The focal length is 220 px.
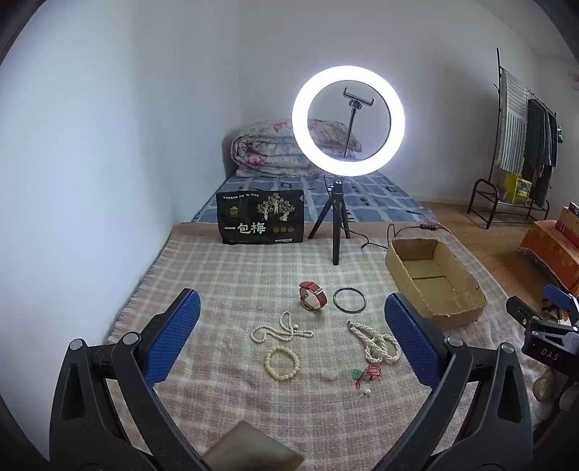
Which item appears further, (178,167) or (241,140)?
(241,140)

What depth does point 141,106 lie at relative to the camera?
0.408 meters

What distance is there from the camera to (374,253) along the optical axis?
0.580 metres

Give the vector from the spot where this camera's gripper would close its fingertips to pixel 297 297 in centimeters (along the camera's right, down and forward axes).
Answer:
(1.6, 10.7, 31.6)

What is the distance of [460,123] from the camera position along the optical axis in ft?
4.800

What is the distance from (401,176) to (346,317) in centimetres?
173.3

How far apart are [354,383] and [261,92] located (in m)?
1.721

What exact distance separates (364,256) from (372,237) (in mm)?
110

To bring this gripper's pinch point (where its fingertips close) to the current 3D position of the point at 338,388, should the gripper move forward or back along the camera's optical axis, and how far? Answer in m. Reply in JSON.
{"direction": "forward", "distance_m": 0.139}

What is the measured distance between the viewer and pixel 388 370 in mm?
285

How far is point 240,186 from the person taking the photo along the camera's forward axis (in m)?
1.117

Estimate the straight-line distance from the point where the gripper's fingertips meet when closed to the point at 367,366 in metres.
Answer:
0.281

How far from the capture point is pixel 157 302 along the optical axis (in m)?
0.400

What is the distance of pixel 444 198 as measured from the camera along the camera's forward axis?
1.838 m

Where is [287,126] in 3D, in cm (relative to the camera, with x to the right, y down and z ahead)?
(-1.4, -56.4, 114.0)

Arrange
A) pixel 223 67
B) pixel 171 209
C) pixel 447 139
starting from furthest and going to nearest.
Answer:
pixel 447 139 > pixel 223 67 > pixel 171 209

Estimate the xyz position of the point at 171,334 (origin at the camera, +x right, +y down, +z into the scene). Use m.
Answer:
(-0.050, 0.045, 0.077)

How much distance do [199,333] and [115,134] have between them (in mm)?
445

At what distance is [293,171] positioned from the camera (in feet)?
4.111

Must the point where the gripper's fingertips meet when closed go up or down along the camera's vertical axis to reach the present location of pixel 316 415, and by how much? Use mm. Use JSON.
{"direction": "down", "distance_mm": 228}

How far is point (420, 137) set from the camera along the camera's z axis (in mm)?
1576

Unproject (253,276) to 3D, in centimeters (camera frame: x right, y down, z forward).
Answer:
(-8.5, 10.9, 49.9)

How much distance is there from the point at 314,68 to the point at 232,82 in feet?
2.021

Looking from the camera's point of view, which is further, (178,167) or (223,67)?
(223,67)

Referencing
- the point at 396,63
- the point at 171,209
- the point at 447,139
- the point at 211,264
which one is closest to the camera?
the point at 211,264

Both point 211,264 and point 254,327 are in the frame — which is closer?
point 254,327

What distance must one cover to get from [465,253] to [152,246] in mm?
939
